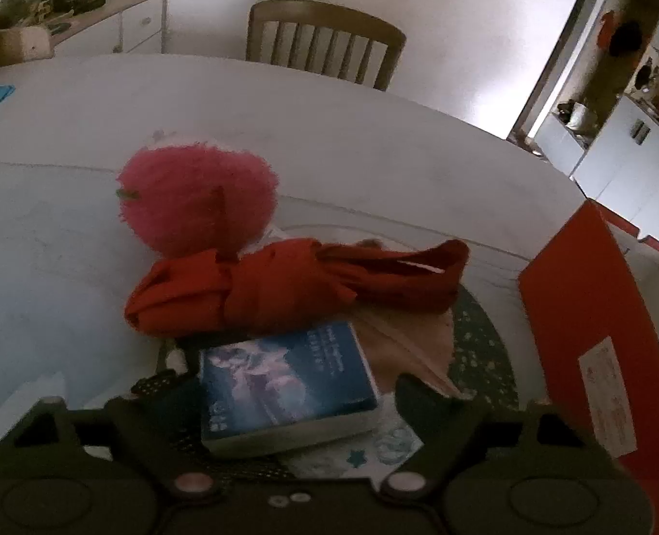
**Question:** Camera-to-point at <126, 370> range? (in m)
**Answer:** Estimated at 0.172 metres.

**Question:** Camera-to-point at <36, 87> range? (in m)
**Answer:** Estimated at 0.344 metres.

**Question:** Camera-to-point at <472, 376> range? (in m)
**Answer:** Estimated at 0.227 metres.

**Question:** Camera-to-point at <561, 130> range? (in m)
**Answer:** Estimated at 2.213 metres.

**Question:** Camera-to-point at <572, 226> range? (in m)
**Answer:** Estimated at 0.229 metres.

